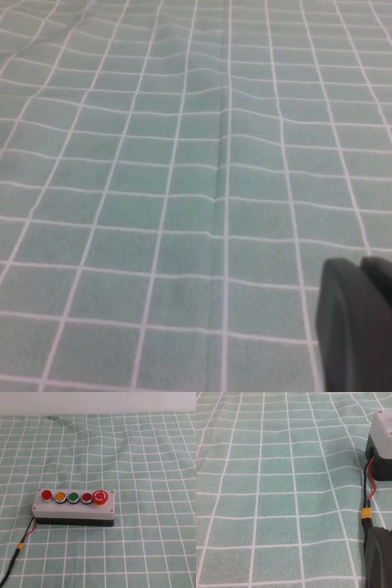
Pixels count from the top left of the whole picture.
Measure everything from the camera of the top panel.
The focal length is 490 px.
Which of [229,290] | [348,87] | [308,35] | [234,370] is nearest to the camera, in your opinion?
[234,370]

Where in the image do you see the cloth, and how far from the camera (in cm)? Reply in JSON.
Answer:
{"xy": [157, 163], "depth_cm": 41.1}

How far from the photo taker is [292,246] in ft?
1.126

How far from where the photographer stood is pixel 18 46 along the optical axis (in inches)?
22.55

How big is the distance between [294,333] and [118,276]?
0.373ft

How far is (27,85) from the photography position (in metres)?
0.500

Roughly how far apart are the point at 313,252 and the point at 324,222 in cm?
3.3

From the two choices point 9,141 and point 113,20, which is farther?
point 113,20

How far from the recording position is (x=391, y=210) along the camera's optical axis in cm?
37.7

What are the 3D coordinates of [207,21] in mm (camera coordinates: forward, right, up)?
(641, 15, 224)

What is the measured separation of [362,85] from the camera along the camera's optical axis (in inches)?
20.64

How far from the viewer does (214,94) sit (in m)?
0.501

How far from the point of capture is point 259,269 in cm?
32.7

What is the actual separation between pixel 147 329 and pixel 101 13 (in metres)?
0.492

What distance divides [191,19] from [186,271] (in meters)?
0.428

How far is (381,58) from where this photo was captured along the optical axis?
22.64 inches

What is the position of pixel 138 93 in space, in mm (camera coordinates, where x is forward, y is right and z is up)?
(499, -58, 104)

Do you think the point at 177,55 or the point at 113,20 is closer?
the point at 177,55
